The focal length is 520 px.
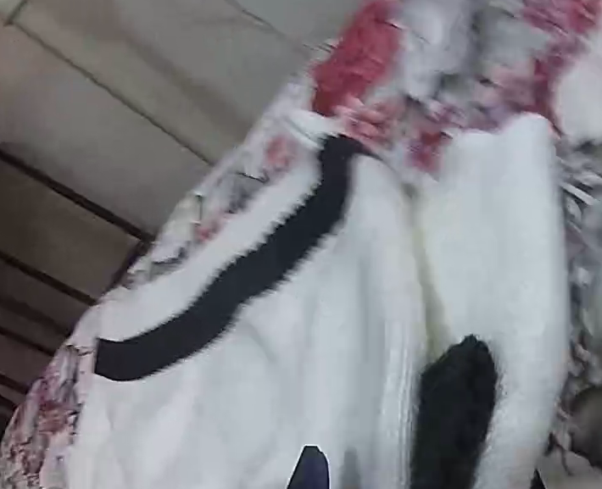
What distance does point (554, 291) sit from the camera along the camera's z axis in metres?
0.098

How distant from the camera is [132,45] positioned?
715 mm

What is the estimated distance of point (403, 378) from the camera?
0.111 m

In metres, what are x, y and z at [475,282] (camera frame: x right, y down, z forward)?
(0.040, 0.008, 0.115)

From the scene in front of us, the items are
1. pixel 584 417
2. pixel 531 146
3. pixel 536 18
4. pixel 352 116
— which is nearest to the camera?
pixel 584 417

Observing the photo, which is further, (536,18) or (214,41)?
(214,41)

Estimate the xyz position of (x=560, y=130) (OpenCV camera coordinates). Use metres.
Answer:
(0.070, -0.034, 0.128)

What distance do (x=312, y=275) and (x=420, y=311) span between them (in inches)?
2.70

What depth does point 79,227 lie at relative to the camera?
954 millimetres

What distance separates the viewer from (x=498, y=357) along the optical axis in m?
0.100

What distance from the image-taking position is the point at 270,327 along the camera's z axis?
0.196 m

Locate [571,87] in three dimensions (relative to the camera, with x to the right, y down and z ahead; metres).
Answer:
(0.075, -0.049, 0.131)

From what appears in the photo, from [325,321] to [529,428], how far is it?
0.277 feet

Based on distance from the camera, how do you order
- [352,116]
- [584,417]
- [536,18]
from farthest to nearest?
[352,116]
[536,18]
[584,417]

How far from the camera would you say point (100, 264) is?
3.344 feet

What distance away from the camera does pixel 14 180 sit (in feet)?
2.896

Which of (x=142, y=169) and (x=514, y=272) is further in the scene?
(x=142, y=169)

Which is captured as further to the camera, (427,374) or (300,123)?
(300,123)

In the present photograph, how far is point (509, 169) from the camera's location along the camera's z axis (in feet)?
0.389

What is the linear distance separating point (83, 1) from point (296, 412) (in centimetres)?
73.1

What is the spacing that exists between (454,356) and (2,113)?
0.922 meters

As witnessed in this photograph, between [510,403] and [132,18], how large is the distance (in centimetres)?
75.8

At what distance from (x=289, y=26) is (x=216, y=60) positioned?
4.66 inches
